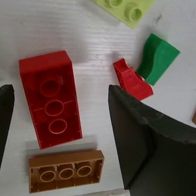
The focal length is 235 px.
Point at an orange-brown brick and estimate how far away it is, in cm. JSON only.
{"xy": [66, 171], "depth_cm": 20.4}
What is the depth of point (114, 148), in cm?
21.7
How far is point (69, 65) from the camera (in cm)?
14.3
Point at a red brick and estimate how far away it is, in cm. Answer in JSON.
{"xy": [51, 99], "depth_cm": 15.1}
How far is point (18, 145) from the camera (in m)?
0.189
